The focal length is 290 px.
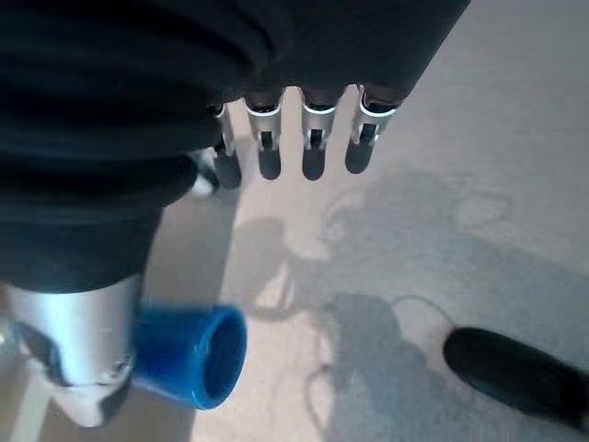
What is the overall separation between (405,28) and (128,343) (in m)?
0.167

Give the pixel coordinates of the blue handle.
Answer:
[188,355]

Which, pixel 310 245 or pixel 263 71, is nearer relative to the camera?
pixel 263 71

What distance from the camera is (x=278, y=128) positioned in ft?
0.513

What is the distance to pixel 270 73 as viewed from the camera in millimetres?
73

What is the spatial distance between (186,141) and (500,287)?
1.572ft

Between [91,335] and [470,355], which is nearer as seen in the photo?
[91,335]

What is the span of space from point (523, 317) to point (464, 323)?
0.248ft

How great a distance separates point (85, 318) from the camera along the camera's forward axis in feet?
0.396

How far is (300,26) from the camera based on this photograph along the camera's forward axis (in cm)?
6.1

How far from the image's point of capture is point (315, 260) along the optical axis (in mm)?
447

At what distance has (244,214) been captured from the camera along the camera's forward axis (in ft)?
1.613

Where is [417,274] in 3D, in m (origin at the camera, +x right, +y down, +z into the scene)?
(0.199, 0.058, 0.424)

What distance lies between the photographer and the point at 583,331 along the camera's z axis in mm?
372

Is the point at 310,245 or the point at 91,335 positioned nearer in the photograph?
the point at 91,335

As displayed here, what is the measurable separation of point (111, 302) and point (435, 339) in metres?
0.406

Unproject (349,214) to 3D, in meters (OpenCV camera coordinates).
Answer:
(0.111, -0.033, 0.468)

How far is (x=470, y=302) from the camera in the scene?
403 mm
